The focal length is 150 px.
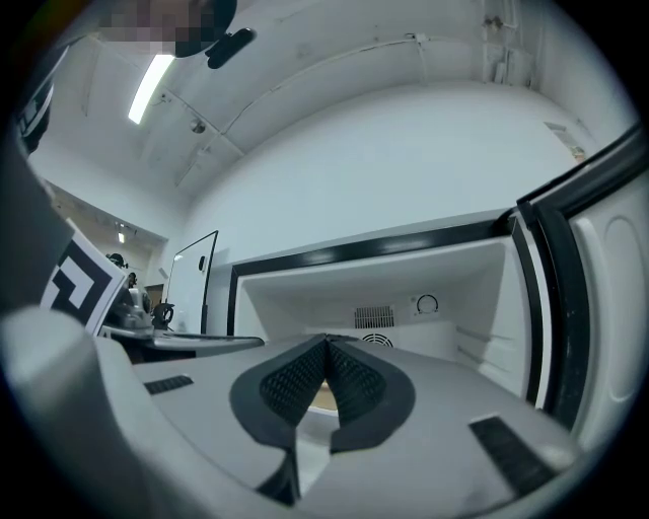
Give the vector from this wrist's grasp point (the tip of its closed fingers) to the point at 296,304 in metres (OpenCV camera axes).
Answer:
(-0.064, 0.062, 0.254)

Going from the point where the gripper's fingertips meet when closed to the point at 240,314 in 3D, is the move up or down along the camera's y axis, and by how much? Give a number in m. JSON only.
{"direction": "down", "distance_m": 0.040}

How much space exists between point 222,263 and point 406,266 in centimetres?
140.0

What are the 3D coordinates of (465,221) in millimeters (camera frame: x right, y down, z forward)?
(649, -168, 551)

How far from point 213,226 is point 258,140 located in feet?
4.040

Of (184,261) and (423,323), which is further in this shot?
(184,261)

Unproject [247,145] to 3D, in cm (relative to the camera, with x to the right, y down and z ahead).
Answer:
(-103.3, -149.5, 163.7)

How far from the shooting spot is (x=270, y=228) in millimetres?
1015

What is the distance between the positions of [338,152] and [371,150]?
0.810ft

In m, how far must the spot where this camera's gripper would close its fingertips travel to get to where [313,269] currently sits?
0.091

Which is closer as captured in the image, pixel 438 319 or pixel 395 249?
pixel 395 249

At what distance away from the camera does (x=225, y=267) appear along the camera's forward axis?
45.12 inches

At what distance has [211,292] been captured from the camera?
3.924ft

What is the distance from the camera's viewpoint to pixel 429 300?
294 mm

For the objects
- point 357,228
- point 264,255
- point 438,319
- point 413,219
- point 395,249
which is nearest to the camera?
point 395,249

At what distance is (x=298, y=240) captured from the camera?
2.886 ft

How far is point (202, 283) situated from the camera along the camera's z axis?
92.3cm

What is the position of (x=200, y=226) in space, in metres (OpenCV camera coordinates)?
(-1.663, -0.413, 1.677)

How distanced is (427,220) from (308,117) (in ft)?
5.685

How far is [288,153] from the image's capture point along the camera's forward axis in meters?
1.244

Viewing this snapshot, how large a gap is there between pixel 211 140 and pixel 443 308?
264.6cm

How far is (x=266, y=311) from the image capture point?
27.0 centimetres

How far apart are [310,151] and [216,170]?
1888mm

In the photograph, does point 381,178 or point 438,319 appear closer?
point 438,319

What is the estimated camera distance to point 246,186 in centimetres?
137.6

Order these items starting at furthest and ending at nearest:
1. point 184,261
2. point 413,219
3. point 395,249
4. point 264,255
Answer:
point 184,261 > point 264,255 > point 413,219 > point 395,249

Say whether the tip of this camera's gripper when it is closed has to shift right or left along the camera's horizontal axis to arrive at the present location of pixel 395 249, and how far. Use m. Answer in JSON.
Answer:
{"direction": "right", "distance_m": 0.083}
